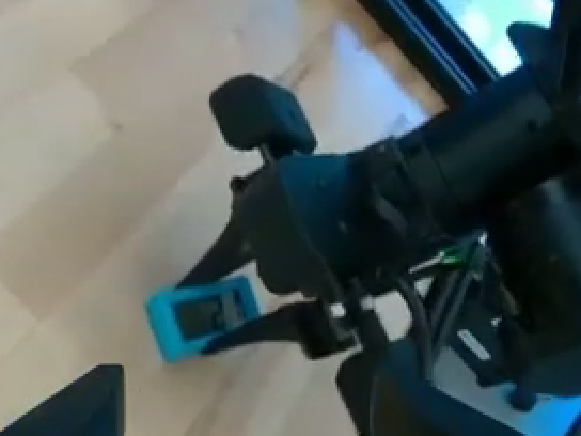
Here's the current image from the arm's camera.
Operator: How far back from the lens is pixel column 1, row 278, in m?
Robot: 0.323 metres
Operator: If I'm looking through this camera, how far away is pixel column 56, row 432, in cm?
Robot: 7.5 centimetres
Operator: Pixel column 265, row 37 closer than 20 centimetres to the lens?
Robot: No
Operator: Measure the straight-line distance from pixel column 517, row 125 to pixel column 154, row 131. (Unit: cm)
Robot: 22.1 centimetres
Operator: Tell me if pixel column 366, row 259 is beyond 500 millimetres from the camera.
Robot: No
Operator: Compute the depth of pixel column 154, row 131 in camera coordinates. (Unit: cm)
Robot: 42.9 centimetres
